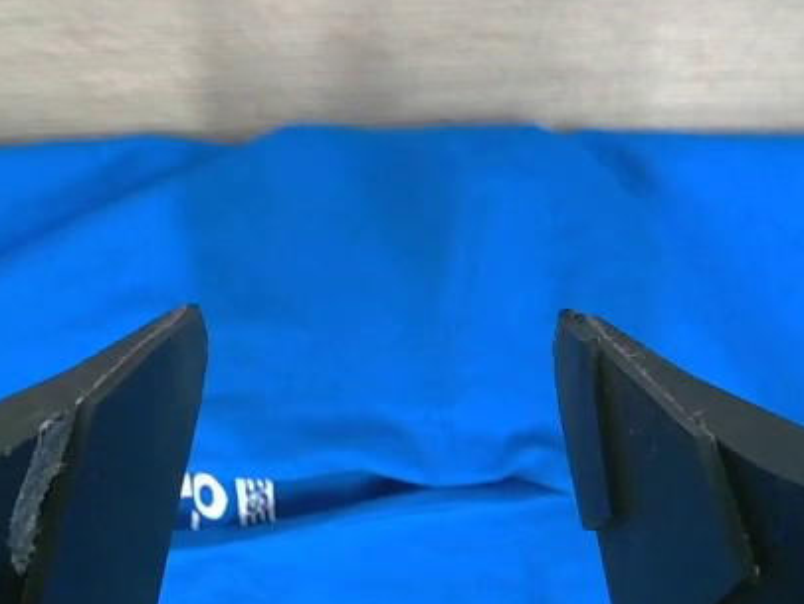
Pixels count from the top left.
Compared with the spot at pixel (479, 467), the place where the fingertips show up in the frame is higher.
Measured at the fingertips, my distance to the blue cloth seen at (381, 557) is 128 millimeters.
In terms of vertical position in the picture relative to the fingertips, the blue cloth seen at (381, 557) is further down.
